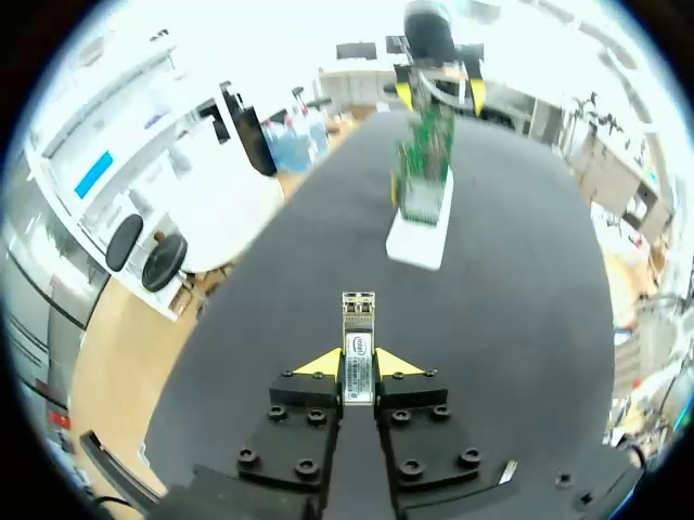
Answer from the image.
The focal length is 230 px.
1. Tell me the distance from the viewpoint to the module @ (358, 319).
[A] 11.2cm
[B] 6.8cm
[A]
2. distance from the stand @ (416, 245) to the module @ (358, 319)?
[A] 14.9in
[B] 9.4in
[B]
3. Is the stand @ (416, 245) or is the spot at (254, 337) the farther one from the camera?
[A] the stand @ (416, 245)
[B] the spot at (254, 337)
[A]
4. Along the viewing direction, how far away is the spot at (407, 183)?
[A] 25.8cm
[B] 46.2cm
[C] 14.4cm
[A]
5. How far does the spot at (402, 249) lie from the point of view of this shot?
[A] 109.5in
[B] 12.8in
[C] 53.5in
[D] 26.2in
[B]
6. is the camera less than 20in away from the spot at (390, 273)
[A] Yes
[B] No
[A]
